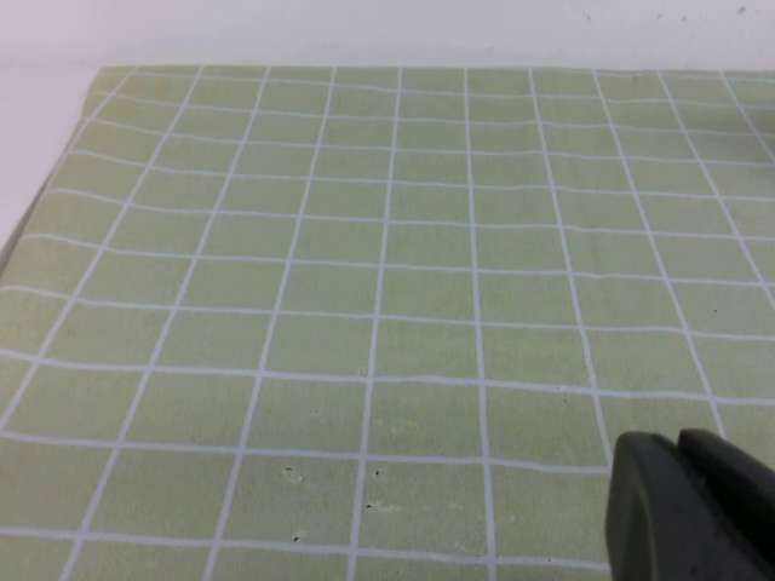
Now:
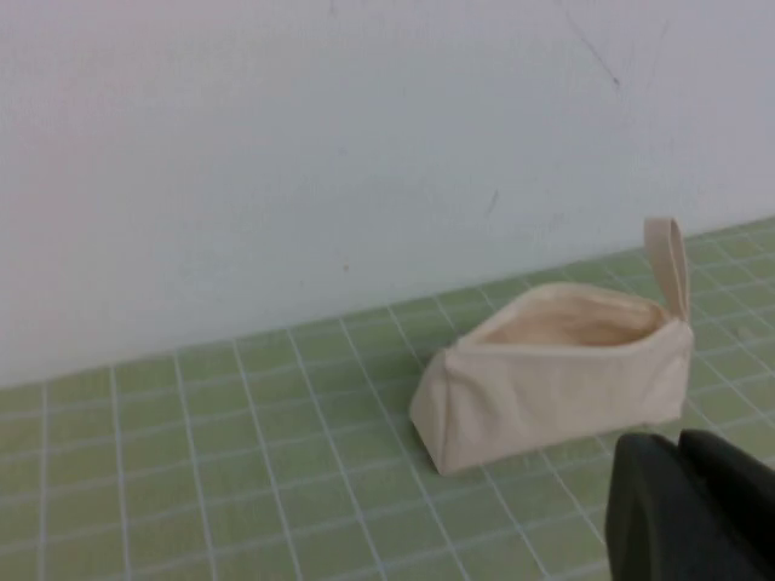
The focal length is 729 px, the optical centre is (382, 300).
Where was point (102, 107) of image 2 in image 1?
out of view
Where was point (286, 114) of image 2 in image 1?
out of view
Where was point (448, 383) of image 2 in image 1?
out of view
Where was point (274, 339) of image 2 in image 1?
[639, 75]
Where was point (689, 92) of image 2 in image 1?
out of view
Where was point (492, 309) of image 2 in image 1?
out of view
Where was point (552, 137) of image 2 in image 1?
out of view
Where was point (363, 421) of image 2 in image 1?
[745, 156]
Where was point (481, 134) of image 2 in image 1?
out of view
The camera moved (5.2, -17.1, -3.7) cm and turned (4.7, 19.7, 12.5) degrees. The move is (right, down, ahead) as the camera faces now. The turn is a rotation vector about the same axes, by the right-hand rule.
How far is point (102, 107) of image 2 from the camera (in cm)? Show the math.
Same point in image 1: out of view, so can't triangulate
Depth by eye: about 49.9 cm
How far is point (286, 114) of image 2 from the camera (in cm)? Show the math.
Same point in image 1: out of view, so can't triangulate
Depth by eye: about 55.6 cm
